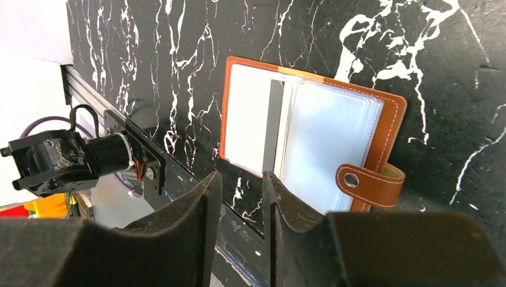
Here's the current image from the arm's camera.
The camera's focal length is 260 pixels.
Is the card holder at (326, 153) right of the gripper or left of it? right
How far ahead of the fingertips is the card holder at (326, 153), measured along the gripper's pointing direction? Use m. 0.032
